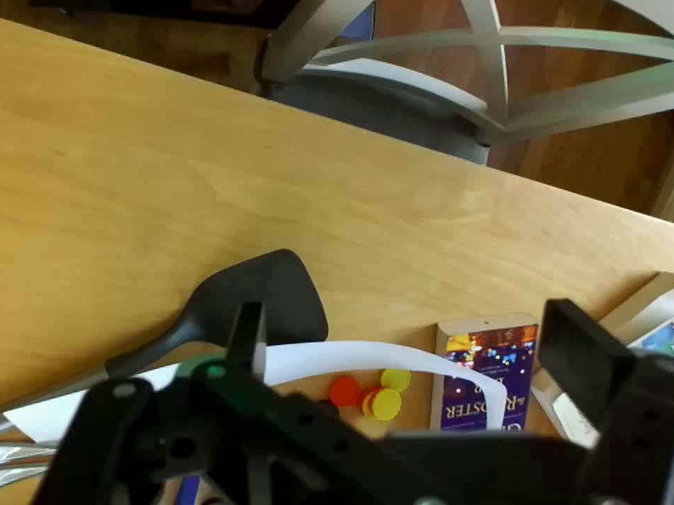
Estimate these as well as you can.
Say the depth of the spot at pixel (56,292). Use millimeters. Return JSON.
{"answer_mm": 402}
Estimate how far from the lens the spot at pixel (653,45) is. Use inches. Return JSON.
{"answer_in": 18}
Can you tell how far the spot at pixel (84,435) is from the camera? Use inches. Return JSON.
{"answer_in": 4}
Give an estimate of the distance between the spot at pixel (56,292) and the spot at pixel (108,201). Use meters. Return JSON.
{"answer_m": 0.09}
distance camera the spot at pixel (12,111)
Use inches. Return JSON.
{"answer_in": 14}
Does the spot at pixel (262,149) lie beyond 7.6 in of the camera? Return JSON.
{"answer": true}
